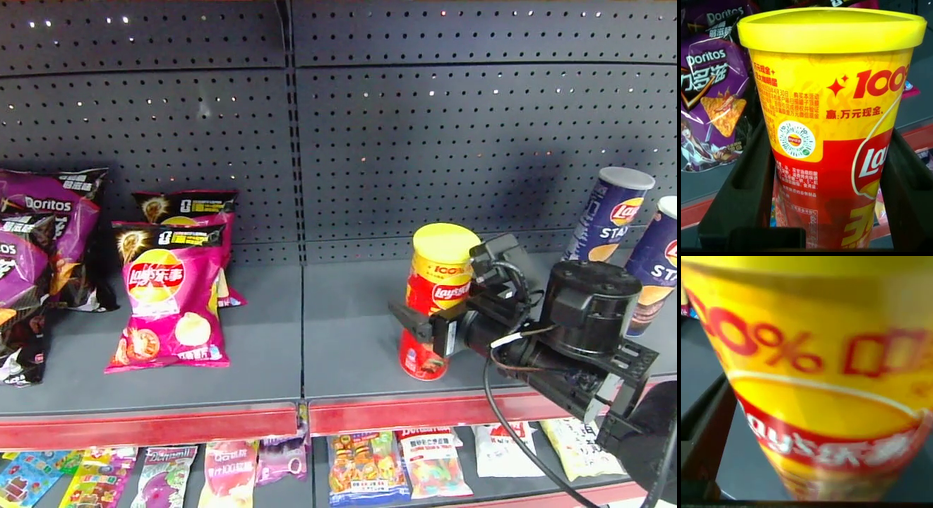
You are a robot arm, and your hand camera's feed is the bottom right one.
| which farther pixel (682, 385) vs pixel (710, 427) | pixel (682, 385) |
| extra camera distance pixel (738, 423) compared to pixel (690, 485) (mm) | 174 |
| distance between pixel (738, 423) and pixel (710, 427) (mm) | 160 |
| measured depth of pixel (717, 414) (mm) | 89 |
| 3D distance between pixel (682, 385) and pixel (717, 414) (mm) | 219 |
